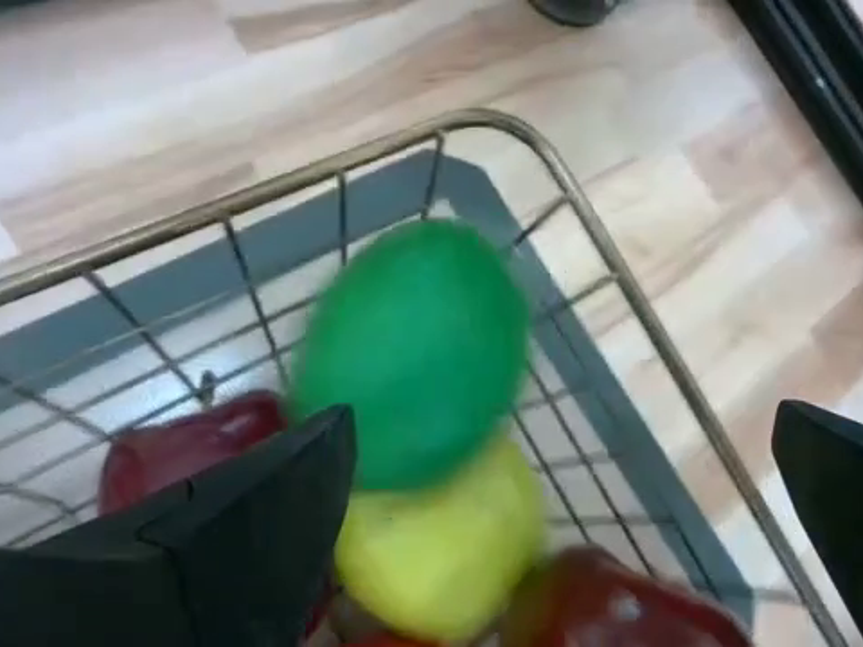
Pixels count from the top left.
The blurred green fruit at (416, 351) sits 2 inches from the gripper's fingertips.
